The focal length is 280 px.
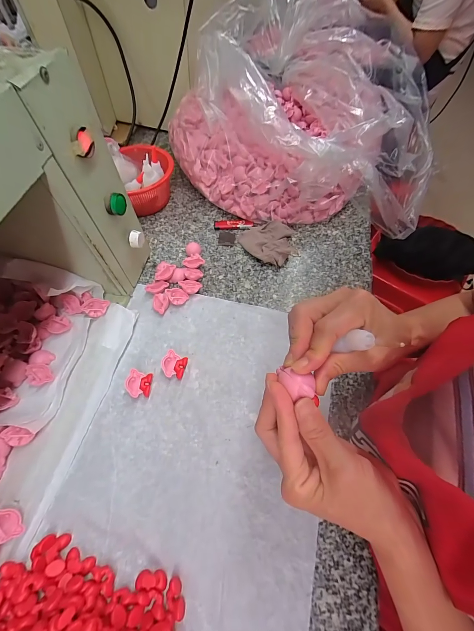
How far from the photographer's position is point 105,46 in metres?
0.580

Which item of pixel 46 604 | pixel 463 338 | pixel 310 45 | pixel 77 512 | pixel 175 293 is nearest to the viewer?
pixel 463 338

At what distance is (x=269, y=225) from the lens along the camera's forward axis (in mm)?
519

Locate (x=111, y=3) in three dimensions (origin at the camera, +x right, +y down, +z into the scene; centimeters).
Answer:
(-23.4, -58.1, 51.8)

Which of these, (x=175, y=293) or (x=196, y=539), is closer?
(x=196, y=539)

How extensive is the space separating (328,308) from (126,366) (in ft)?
0.995

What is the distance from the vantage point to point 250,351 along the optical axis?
0.411 meters

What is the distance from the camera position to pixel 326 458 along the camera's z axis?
19.1cm

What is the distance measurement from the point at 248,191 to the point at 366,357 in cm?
41.1

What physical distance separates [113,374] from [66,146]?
0.279 meters

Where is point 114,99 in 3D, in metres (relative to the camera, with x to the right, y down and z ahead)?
(-0.293, -0.516, 0.664)

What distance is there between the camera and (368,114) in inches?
23.27

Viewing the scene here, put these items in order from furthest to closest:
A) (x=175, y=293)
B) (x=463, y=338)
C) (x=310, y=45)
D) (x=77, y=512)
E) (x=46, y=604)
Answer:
(x=310, y=45)
(x=175, y=293)
(x=77, y=512)
(x=46, y=604)
(x=463, y=338)

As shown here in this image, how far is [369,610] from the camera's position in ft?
0.896

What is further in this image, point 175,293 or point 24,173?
point 175,293

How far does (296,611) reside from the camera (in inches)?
10.74

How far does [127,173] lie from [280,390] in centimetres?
52.6

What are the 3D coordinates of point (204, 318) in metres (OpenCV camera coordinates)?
(-0.052, 0.004, 0.440)

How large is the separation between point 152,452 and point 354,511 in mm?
249

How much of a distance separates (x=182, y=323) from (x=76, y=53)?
2.024 feet

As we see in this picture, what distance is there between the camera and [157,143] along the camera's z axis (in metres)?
0.697

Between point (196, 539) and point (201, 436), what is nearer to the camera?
point (196, 539)

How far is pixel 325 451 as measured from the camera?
0.193 meters
